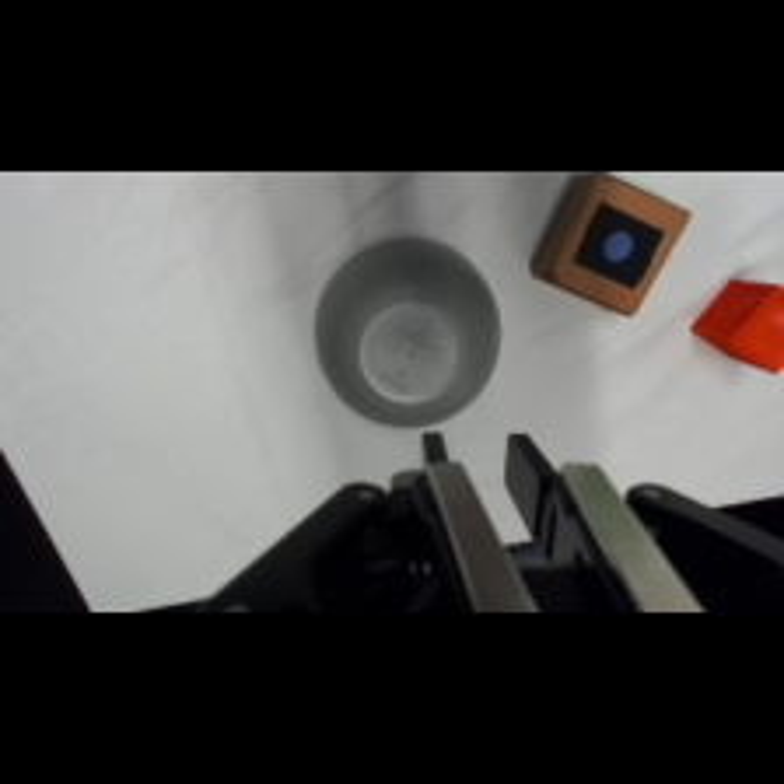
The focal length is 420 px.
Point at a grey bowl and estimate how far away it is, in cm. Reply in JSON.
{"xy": [407, 334], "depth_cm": 33.7}
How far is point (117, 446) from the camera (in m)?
0.439
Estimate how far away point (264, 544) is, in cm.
48.5
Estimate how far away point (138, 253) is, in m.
0.377
